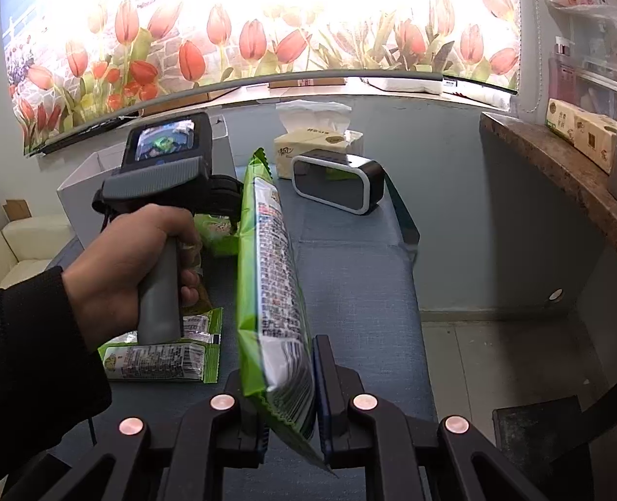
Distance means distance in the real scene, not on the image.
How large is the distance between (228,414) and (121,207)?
174 mm

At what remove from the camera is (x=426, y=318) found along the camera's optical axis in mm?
968

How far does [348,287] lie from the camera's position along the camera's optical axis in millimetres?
304

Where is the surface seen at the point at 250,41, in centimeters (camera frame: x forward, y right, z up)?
(50.0, -11.2, 43.4)

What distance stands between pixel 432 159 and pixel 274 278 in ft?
2.229

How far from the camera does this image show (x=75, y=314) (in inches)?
4.86

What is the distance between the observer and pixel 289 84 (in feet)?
2.460

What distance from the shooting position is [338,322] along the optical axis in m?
0.271

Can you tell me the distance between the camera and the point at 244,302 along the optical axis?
7.6 centimetres

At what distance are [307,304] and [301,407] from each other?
22.0 centimetres

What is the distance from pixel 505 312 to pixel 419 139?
0.738 meters

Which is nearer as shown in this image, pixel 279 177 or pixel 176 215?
pixel 176 215

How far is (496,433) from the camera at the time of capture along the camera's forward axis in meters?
0.618

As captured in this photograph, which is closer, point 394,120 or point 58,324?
point 58,324

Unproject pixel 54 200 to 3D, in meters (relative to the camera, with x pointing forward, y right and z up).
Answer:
(0.820, -0.952, 0.207)

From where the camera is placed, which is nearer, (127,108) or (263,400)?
(263,400)

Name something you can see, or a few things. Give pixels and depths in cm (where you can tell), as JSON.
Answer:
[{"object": "tall green snack bag", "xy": [269, 272], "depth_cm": 8.8}, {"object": "brown counter", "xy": [588, 194]}]

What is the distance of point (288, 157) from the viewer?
495 mm
